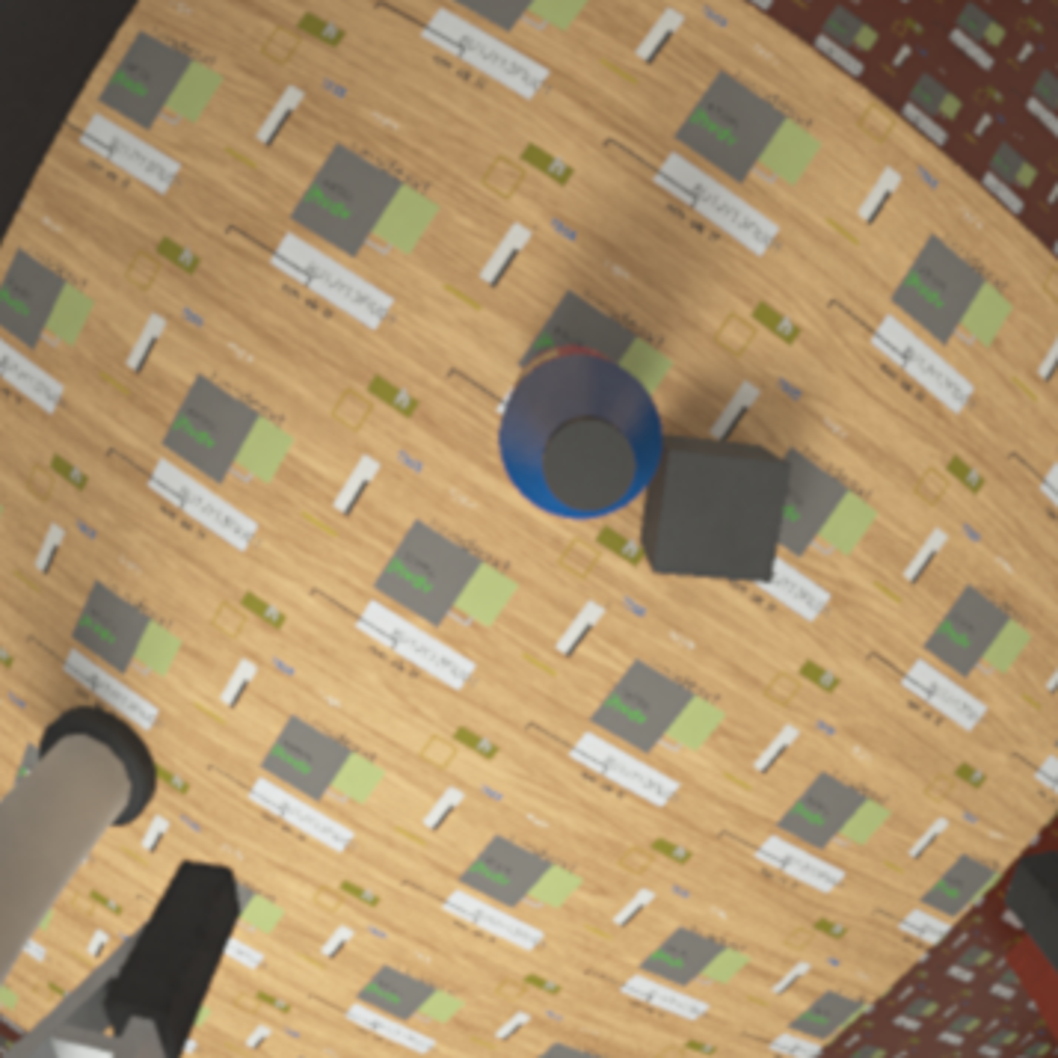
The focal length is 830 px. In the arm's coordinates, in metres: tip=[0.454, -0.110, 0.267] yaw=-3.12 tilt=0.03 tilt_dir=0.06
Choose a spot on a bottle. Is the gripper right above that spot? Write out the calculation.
Bottle: at (582, 446)
Spot straight below the gripper: (578, 499)
Gap right in the image: about -0.001 m
Gap up in the image: about 0.024 m
Image right, in the arm's axes = (cos(yaw), sin(yaw)) = (cos(-3.12), sin(-3.12)) = (-1.000, -0.022)
Image up, in the arm's axes = (-sin(yaw), cos(yaw)) = (0.022, -1.000)
Move = gap right * image right + gap up * image up = -0.001 * (-1.000, -0.022) + 0.024 * (0.022, -1.000) = (0.002, -0.024) m
New position = tip + move = (0.454, -0.110) + (0.002, -0.024) = (0.456, -0.134) m
Length of the move = sqrt(0.002^2 + (-0.024)^2) = 0.024 m
Lined up (within 0.02 m)? 0.024 >= 0.02, so no
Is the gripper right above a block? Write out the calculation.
Block: at (715, 511)
Spot straight below the gripper: (578, 499)
Gap right in the image: about 0.074 m
Gap up in the image: about -0.026 m
Image right, in the arm's axes = (cos(yaw), sin(yaw)) = (cos(-3.12), sin(-3.12)) = (-1.000, -0.022)
Image up, in the arm's axes = (-sin(yaw), cos(yaw)) = (0.022, -1.000)
Move = gap right * image right + gap up * image up = 0.074 * (-1.000, -0.022) + (-0.026) * (0.022, -1.000) = (-0.075, 0.024) m
New position = tip + move = (0.454, -0.110) + (-0.075, 0.024) = (0.379, -0.086) m
Length of the move = sqrt((-0.075)^2 + 0.024^2) = 0.079 m
Lined up (within 0.02 m)? 0.079 >= 0.02, so no
